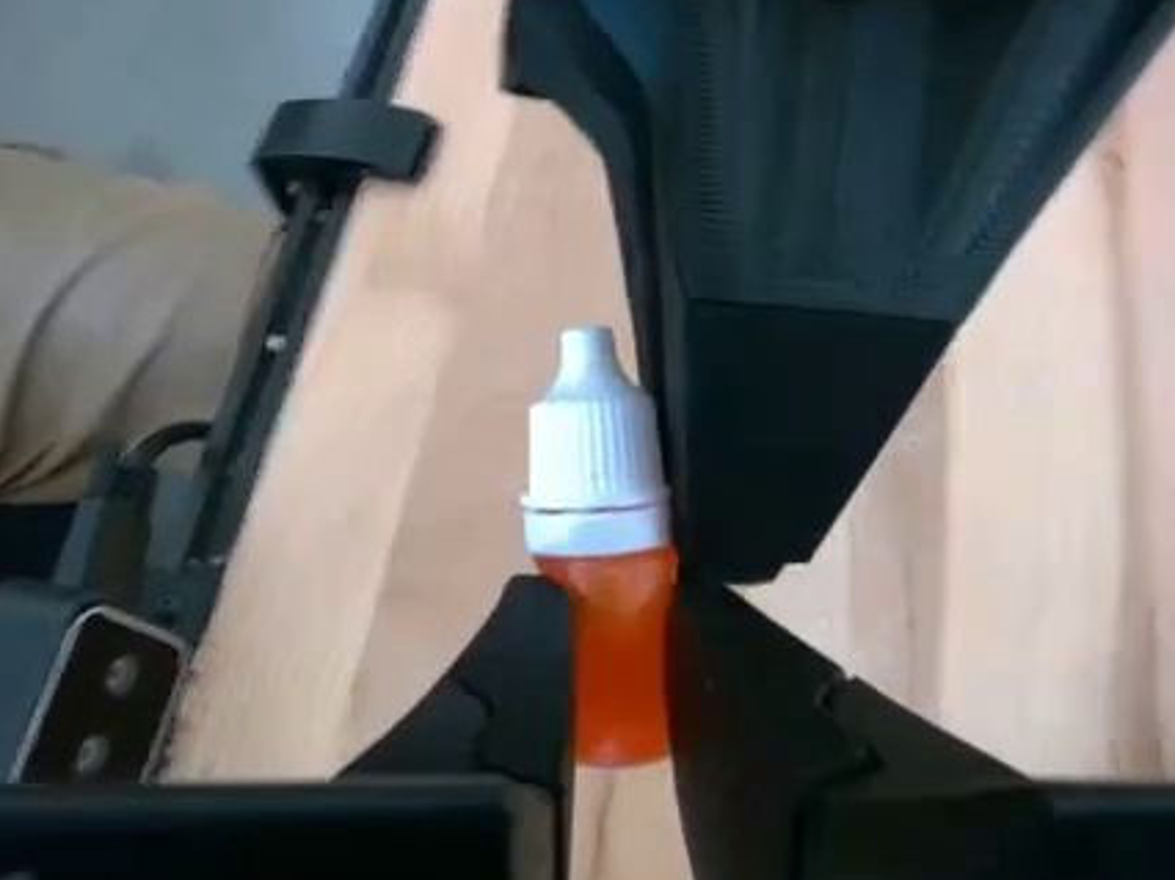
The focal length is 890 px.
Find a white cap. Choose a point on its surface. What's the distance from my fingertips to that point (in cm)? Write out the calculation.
Where the fingertips would meet: at (616, 596), depth ~ 10.9 cm
White cap: at (594, 500), depth ~ 9.3 cm
Ahead = object depth - fingertip depth = 9.3 - 10.9 = -1.6 cm
Right of the fingertips ~ -0.4 cm
Down from the fingertips ~ -1.3 cm
Straight-line distance = sqrt(ahead**2 + right**2 + down**2) = sqrt((-1.6)**2 + (-0.4)**2 + (-1.3)**2) = 2.1 cm
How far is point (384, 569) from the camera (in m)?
0.240
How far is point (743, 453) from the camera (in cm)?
9.2
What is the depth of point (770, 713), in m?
0.069
